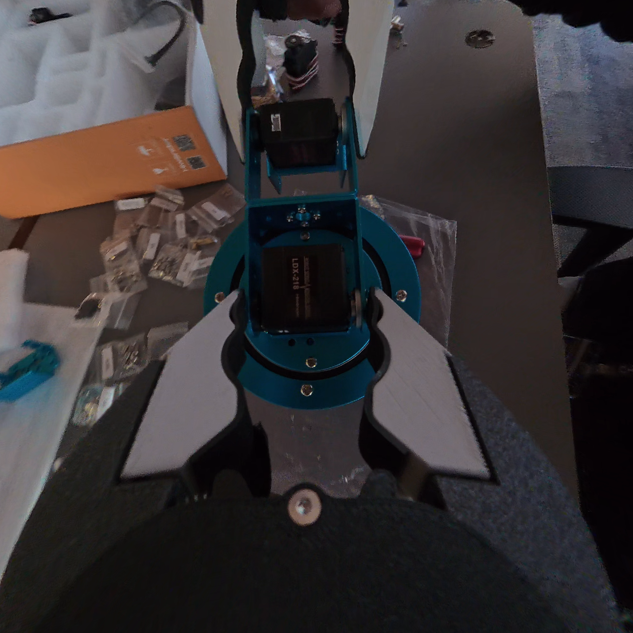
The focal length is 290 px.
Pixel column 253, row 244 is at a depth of 15.3 centimeters.
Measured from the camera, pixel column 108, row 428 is 6.8 centimeters away.
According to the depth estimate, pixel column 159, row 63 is 34.8 centimeters from the camera.
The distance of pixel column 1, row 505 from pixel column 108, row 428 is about 31.5 centimeters.
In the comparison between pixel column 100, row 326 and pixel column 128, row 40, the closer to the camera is pixel column 100, row 326.
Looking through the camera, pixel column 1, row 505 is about 24.4 centimeters away.
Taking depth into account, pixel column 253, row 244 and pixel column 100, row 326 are 23.4 centimeters apart.
